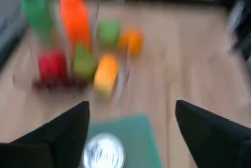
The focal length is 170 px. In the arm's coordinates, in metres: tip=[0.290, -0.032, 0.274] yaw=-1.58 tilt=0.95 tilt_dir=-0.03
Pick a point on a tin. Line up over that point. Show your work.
Tin: pixel (103, 150)
Spot straight below the gripper: (120, 161)
Offset right in the image ~ -0.033 m
Offset up in the image ~ 0.021 m
Image right, in the arm's axes = (cos(yaw), sin(yaw)) = (cos(-1.58), sin(-1.58)) = (-0.009, -1.000)
Image up, in the arm's axes = (-sin(yaw), cos(yaw)) = (1.000, -0.009)
Move = offset right * image right + offset up * image up = -0.033 * (-0.009, -1.000) + 0.021 * (1.000, -0.009) = (0.021, 0.033) m
Goal = tip + move = (0.290, -0.032) + (0.021, 0.033) = (0.311, 0.001) m
Length of the move = sqrt(0.021**2 + 0.033**2) = 0.039 m
Lined up already (within 0.02 m)? 0.039 >= 0.02, so no
